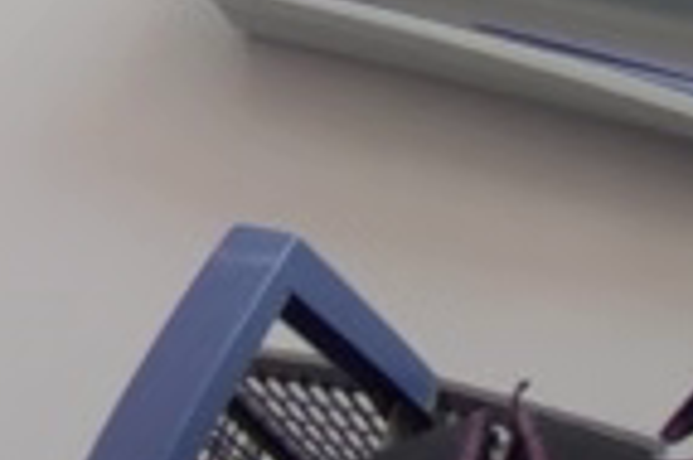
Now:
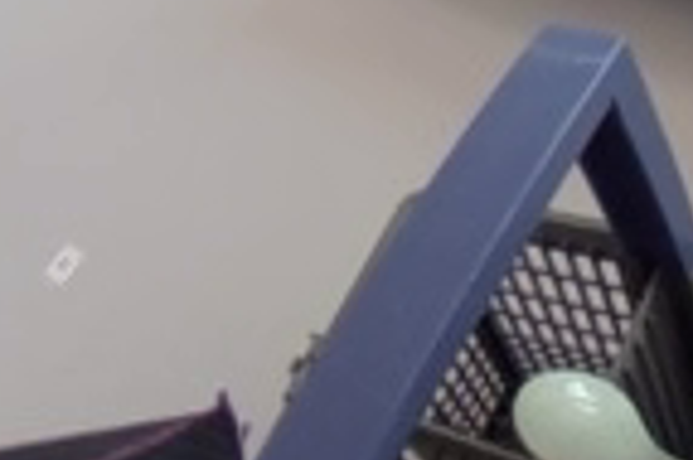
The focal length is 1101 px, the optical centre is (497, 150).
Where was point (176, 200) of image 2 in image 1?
[11, 329]
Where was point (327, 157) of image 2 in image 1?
[143, 279]
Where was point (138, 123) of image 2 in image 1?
out of view
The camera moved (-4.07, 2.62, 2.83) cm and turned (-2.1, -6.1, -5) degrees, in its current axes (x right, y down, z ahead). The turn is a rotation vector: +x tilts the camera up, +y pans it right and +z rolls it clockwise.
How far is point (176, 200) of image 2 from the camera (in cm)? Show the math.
In image 1: (11, 329)
Lens distortion: too large to triangulate
Depth by eye: about 48.6 cm
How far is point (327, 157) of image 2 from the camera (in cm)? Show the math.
In image 1: (143, 279)
Lens distortion: too large to triangulate
Depth by eye: about 47.8 cm
